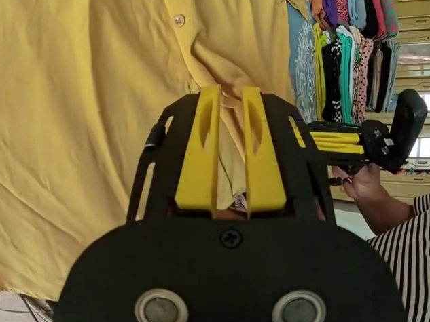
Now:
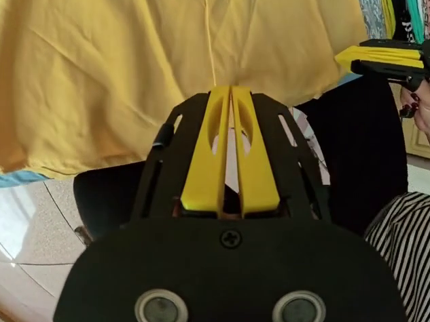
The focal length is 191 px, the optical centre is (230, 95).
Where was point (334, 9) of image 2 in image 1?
hidden
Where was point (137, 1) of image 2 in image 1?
[91, 128]
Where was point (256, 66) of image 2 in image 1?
hidden
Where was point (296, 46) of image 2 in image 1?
[237, 151]
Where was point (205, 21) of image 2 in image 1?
hidden
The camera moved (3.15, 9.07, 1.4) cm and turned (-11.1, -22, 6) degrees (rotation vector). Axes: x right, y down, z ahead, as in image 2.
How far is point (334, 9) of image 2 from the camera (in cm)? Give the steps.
Same point in image 1: hidden, so can't triangulate
Estimated depth ≈ 27.9 cm
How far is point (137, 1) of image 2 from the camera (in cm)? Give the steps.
Same point in image 1: (91, 128)
Lens distortion: too large to triangulate
Estimated depth ≈ 14.9 cm
